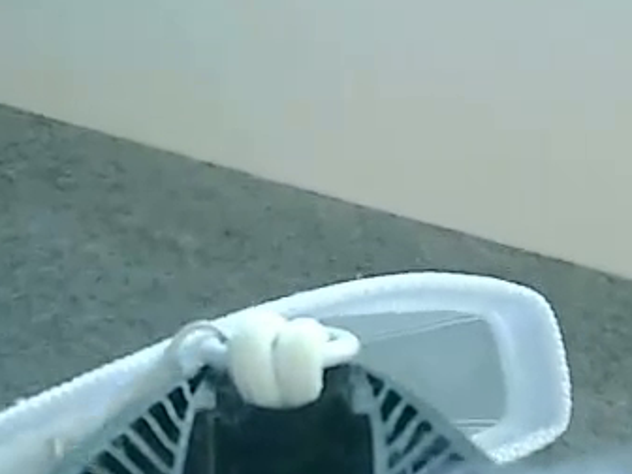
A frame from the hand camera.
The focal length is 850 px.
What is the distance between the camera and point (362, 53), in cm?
50.0cm.
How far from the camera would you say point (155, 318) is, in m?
0.413m.
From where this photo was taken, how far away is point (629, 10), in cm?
46.2cm.
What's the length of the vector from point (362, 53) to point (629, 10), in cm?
15.1cm.
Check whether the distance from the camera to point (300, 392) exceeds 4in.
Yes.
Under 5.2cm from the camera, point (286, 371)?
No.
